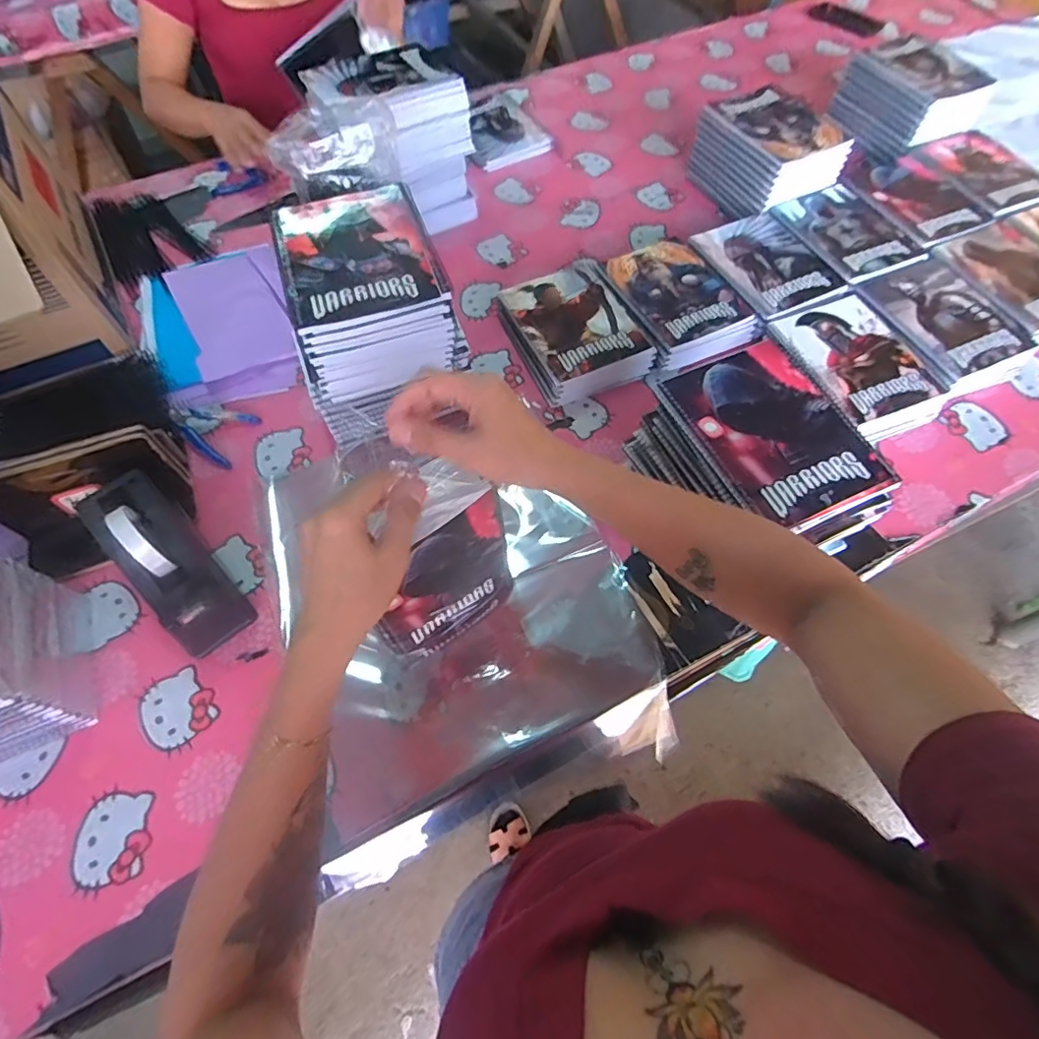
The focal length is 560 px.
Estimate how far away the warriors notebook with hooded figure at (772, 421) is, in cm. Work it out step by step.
Edges: (652, 383), (892, 482)
Actual size ~ 26.3 cm
Size in the image = sqrt((892 - 652)**2 + (482 - 383)**2) = 260 px
Depth = focal length * actual size / size in the image = 560 * 26.3 / 260 = 56.6 cm
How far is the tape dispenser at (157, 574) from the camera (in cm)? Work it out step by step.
Edges: (106, 484), (225, 643)
Actual size ~ 22.0 cm
Size in the image = sqrt((225 - 106)**2 + (643 - 484)**2) = 199 px
Depth = focal length * actual size / size in the image = 560 * 22.0 / 199 = 61.9 cm
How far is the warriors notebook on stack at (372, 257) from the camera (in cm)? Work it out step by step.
Edges: (280, 275), (431, 244)
Actual size ~ 16.9 cm
Size in the image = sqrt((431 - 280)**2 + (275 - 244)**2) = 154 px
Depth = focal length * actual size / size in the image = 560 * 16.9 / 154 = 61.5 cm
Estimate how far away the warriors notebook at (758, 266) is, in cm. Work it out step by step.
Edges: (689, 238), (846, 288)
Actual size ~ 25.3 cm
Size in the image = sqrt((846 - 689)**2 + (288 - 238)**2) = 165 px
Depth = focal length * actual size / size in the image = 560 * 25.3 / 165 = 85.9 cm
